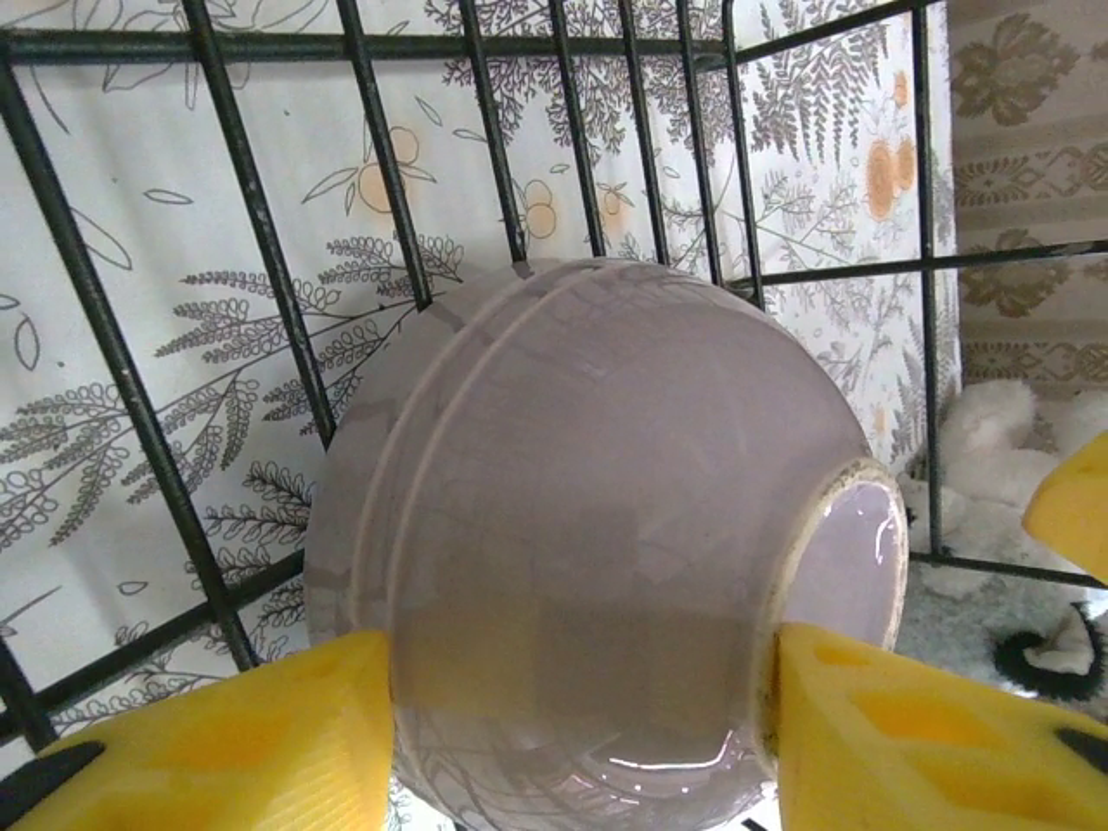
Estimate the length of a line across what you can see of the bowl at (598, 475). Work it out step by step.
Actual size ≈ 9.9 cm
Edges: (307, 545), (904, 545)
Size in the image = 904 − 307 = 597 px
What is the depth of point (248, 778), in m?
0.060
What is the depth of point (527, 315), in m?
0.099
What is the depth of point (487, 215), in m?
0.166
